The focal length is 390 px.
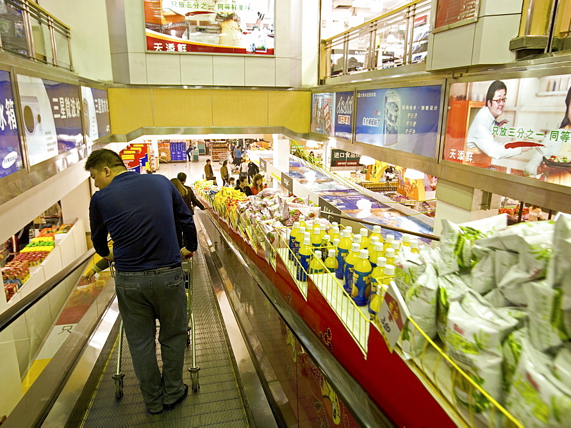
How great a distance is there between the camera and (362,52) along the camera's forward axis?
7.39m

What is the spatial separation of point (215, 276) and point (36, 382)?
276 cm

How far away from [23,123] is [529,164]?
4.73 meters

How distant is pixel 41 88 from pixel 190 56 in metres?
4.87

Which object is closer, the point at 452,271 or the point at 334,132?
the point at 452,271

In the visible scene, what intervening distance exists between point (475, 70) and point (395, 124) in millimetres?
1655

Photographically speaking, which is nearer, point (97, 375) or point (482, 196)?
point (97, 375)

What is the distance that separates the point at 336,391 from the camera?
2.02 meters

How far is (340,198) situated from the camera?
8.49m

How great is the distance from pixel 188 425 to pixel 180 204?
5.14 feet

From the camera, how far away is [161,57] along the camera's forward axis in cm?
861

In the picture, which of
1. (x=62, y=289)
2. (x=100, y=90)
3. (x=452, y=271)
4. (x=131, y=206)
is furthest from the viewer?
(x=100, y=90)

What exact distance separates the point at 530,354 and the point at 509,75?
11.0 feet

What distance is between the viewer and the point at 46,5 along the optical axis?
8136 millimetres

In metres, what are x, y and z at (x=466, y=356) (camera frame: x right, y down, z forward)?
(0.66, 0.52, 1.45)

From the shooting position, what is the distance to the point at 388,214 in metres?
7.35

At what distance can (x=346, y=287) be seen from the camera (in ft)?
9.13

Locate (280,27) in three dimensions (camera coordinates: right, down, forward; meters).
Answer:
(-0.12, -4.26, 9.05)

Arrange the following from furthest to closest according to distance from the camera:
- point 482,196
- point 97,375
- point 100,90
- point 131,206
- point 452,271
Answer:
1. point 100,90
2. point 482,196
3. point 97,375
4. point 131,206
5. point 452,271

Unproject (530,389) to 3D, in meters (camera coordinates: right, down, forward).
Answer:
(0.72, 0.51, 1.16)

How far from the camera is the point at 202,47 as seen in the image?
28.6 feet

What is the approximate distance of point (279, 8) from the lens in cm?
889

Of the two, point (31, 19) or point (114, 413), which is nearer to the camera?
point (114, 413)
